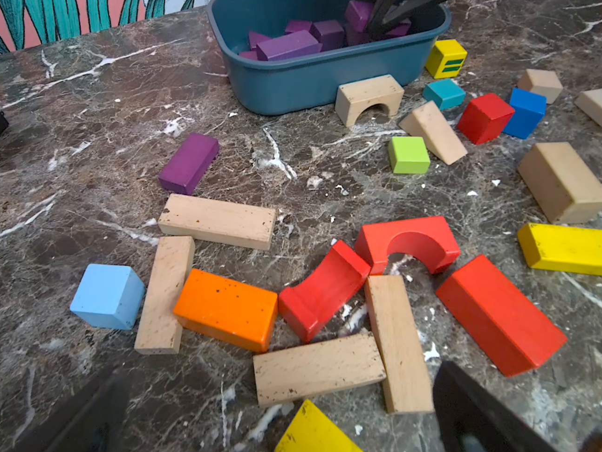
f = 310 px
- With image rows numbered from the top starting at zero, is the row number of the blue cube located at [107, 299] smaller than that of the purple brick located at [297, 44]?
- No
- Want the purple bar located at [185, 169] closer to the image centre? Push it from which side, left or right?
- Left
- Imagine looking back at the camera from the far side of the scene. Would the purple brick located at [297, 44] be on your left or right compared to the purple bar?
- Left
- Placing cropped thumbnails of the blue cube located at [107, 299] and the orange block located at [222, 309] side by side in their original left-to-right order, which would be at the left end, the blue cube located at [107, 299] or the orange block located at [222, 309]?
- The blue cube
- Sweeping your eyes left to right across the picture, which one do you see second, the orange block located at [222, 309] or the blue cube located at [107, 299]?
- The orange block
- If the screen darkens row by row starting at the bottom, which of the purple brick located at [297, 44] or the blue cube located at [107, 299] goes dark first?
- The blue cube
